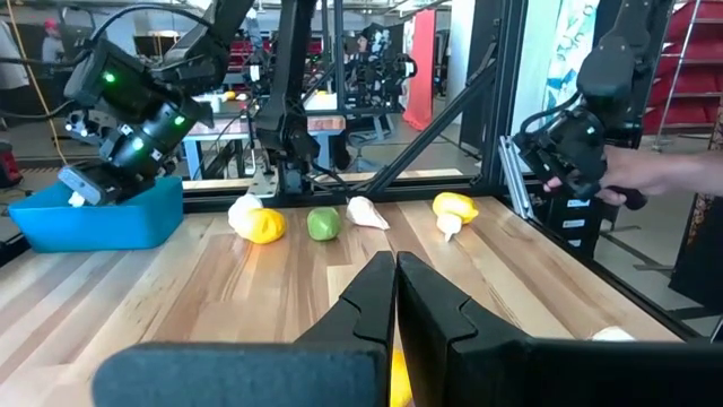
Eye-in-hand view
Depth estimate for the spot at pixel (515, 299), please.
Maybe 38.0 centimeters.
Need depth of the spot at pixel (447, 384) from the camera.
I'd say 6.0 centimeters.
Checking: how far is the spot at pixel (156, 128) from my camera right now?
44.4 centimeters.
